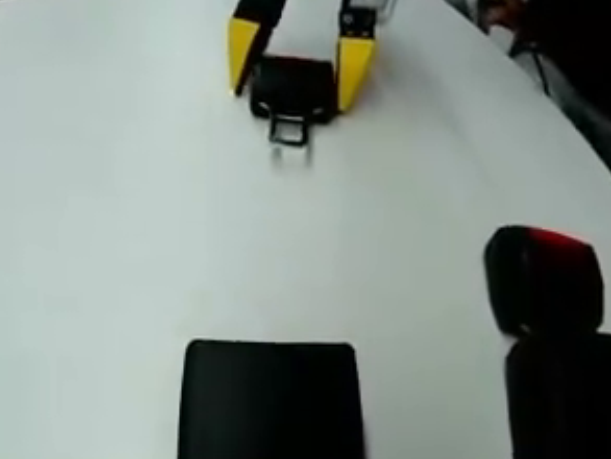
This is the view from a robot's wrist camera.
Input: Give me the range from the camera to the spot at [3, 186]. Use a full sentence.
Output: The distance between the lens and the spot at [3, 186] is 20.3 centimeters.
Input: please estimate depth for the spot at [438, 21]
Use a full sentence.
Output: The spot at [438, 21] lies at roughly 44.3 centimeters from the camera.
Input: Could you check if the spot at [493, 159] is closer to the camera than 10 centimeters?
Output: Nope
